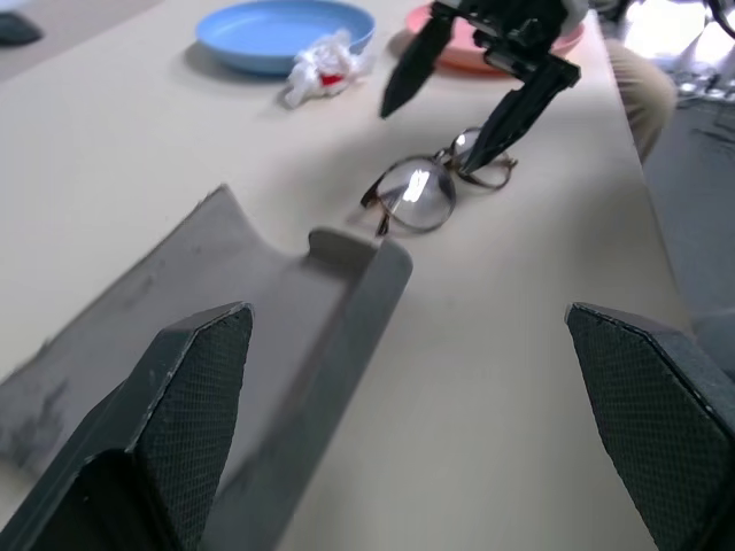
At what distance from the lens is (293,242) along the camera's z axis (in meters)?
0.265

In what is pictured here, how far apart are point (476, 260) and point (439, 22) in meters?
0.155

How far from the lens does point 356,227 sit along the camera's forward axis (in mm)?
274

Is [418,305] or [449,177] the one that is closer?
[418,305]

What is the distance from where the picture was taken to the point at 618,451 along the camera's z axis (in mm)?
83

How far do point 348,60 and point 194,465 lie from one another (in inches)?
15.68

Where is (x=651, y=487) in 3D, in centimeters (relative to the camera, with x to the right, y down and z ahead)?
(4.6, 3.4, 7.2)

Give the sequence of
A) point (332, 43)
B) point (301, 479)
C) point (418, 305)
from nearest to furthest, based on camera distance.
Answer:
1. point (301, 479)
2. point (418, 305)
3. point (332, 43)

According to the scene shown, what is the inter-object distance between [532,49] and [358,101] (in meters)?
0.178

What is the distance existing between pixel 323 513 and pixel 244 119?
1.050ft

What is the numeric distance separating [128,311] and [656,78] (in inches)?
36.68

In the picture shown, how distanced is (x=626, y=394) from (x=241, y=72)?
46.4 centimetres

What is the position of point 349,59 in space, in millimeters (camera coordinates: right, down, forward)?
(-15, -195, 401)

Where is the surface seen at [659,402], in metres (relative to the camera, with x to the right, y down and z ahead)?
(0.045, 0.019, 0.069)

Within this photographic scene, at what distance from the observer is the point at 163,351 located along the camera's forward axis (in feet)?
0.230

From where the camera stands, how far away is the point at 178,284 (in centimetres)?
23.8

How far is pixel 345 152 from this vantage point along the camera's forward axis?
0.337 meters

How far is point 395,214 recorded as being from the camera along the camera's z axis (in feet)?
0.926

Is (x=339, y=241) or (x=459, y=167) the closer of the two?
(x=339, y=241)

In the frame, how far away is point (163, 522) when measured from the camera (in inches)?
2.40

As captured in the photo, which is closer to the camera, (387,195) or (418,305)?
(418,305)

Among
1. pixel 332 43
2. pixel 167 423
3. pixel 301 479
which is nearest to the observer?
pixel 167 423

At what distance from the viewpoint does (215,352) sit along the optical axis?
0.080 metres
